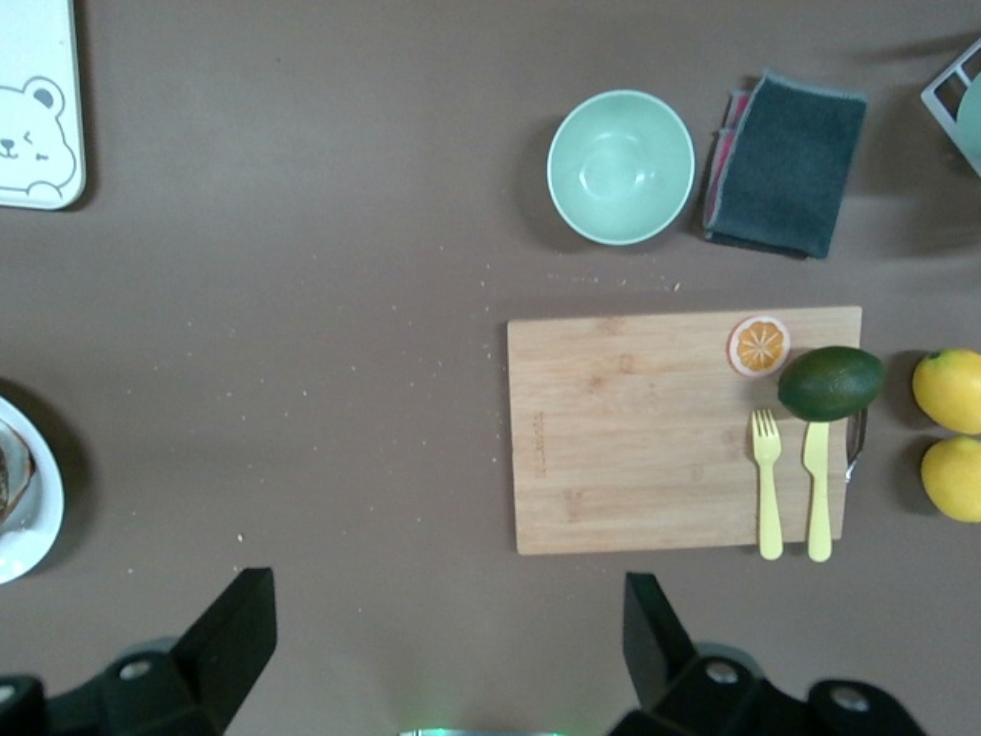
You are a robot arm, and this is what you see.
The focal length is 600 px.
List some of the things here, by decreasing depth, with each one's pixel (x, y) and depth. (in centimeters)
white plate: [29, 532]; 58.1 cm
wooden cutting board: [630, 433]; 56.7 cm
yellow knife: [816, 443]; 56.3 cm
bread slice: [17, 465]; 56.1 cm
yellow fork: [765, 431]; 55.5 cm
orange slice: [757, 347]; 54.2 cm
white bear tray: [42, 155]; 52.3 cm
yellow lemon: [946, 384]; 52.0 cm
mint green bowl: [621, 166]; 51.5 cm
dark green cloth: [782, 180]; 50.8 cm
green avocado: [825, 384]; 49.3 cm

